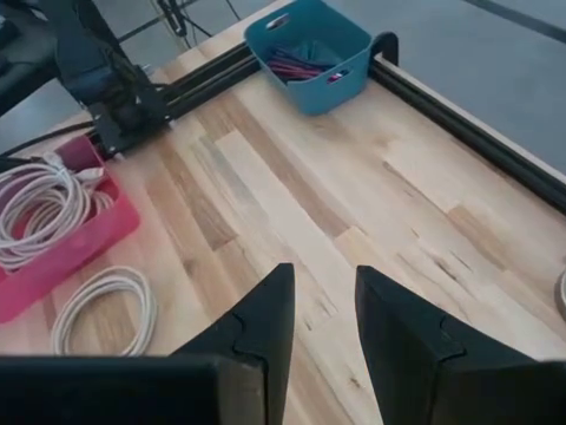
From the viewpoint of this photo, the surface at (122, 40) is 274 cm away.
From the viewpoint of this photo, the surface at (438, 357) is 6 cm away.
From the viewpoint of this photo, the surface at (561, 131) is 152 cm away.
